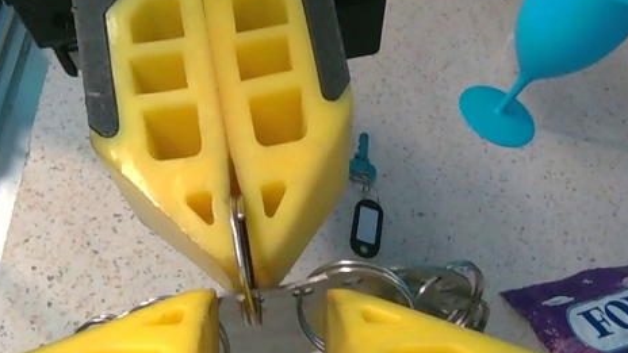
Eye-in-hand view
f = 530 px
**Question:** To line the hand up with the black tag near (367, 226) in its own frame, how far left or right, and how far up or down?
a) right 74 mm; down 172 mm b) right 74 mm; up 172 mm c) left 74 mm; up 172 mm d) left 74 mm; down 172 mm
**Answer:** a)

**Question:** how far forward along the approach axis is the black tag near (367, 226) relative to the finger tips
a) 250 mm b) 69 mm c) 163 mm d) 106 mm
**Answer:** a)

